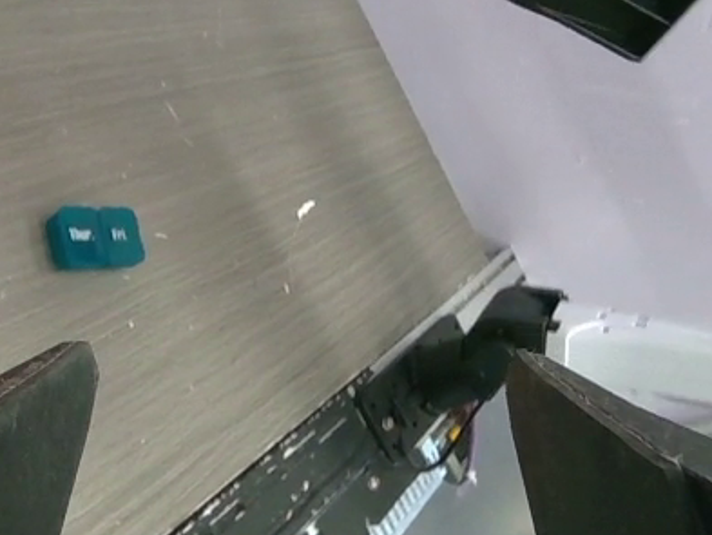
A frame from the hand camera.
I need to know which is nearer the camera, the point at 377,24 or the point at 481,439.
The point at 481,439.
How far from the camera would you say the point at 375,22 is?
88.3 cm.
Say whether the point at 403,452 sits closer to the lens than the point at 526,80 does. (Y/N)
Y.
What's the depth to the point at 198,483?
46.5 cm.
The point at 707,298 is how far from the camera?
83.9 cm.
